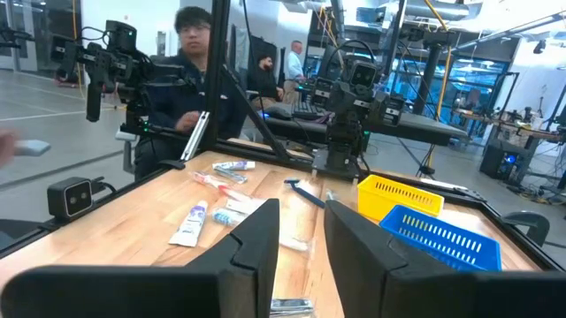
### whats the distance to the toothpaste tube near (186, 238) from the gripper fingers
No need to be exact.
My estimate: 33 centimeters.

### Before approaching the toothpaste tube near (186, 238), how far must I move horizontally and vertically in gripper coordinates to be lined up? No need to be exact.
It's 14 centimeters left and 18 centimeters down.

